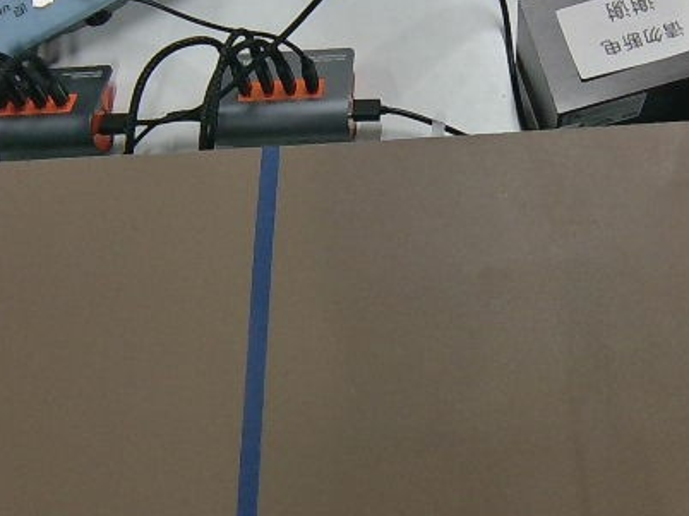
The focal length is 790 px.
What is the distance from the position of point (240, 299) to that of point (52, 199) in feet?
0.410

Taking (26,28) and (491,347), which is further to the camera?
(26,28)

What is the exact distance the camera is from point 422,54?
21.49 inches

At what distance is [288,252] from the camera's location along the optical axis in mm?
410

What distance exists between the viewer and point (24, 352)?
16.61 inches

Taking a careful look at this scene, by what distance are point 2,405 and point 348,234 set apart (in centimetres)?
19.6

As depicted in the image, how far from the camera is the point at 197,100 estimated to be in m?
0.564

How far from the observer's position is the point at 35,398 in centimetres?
41.3

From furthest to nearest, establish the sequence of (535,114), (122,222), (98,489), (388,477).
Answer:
(535,114), (122,222), (98,489), (388,477)

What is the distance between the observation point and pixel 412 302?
39.0cm

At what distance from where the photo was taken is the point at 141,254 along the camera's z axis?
42.6cm

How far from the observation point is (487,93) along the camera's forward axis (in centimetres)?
52.7

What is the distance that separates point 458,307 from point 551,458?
3.24 inches

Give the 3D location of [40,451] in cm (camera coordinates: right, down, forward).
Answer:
(-15.0, 9.6, 40.4)

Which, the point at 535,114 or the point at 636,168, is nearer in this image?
the point at 636,168

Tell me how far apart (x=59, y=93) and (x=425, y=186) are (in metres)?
0.279

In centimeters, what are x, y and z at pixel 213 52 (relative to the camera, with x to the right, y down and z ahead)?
(-9.4, -14.8, 57.5)

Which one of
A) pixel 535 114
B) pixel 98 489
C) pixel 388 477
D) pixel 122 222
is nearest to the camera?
pixel 388 477

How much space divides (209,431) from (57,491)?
0.080 m

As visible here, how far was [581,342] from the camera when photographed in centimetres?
36.8

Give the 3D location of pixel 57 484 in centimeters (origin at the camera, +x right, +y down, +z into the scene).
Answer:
(-13.9, 11.0, 39.8)

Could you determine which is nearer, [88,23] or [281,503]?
[281,503]

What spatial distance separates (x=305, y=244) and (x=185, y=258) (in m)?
0.064
